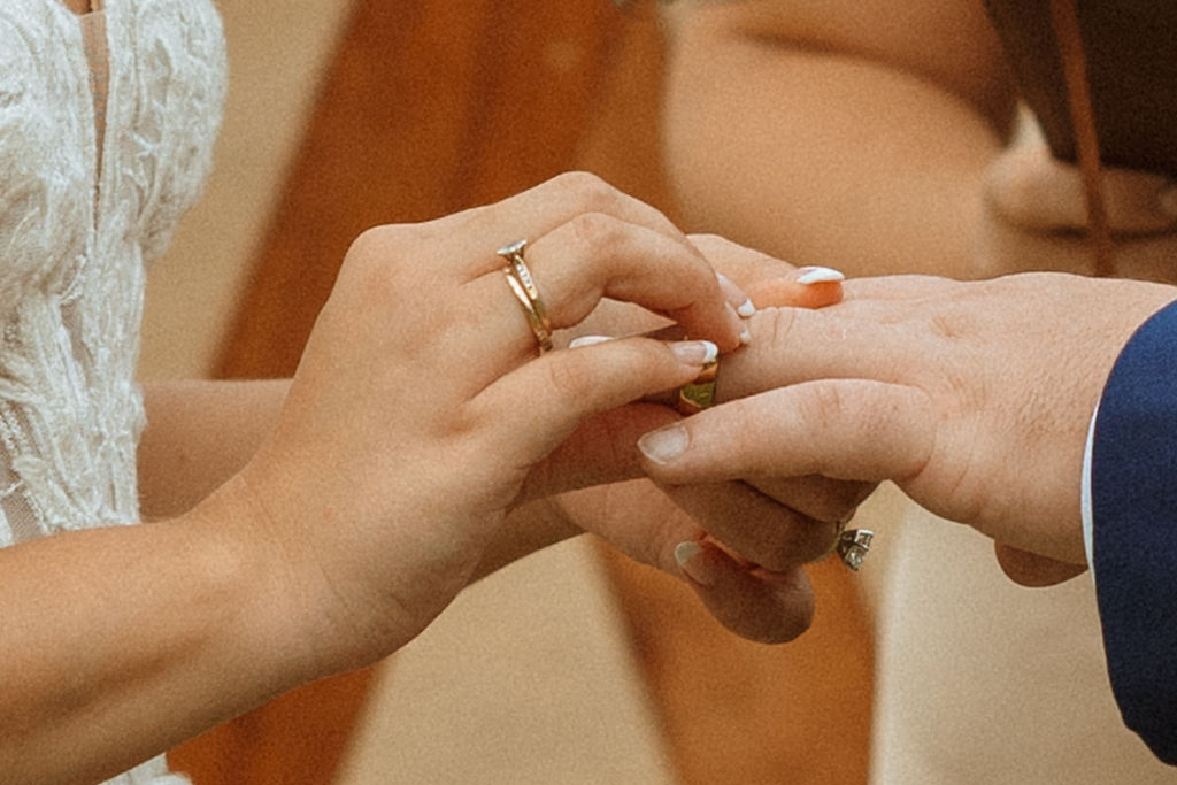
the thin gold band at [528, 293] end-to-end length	2.2 cm
